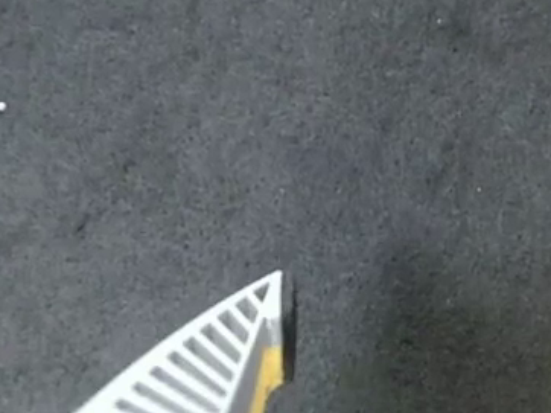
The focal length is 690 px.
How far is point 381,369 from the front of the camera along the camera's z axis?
6.21 inches

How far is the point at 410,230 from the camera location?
6.27 inches

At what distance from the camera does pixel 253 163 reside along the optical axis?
0.538 feet

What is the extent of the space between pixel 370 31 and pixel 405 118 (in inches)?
0.89

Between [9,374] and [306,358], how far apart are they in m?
0.07

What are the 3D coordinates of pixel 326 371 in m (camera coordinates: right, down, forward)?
(0.012, 0.038, 0.159)

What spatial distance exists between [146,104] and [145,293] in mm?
45

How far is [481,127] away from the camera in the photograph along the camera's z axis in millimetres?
159

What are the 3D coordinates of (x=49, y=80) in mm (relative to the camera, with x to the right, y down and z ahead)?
(-54, -30, 171)

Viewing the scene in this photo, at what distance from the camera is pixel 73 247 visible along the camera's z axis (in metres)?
0.17

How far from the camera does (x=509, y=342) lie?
0.15 m

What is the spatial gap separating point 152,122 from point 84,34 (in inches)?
1.09

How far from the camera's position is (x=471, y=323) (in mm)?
156

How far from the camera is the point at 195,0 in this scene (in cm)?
16.8

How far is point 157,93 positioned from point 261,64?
0.084 feet

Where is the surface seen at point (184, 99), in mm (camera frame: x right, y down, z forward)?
(-22, -26, 167)

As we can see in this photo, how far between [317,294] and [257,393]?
55 millimetres

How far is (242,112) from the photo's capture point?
16.5 centimetres
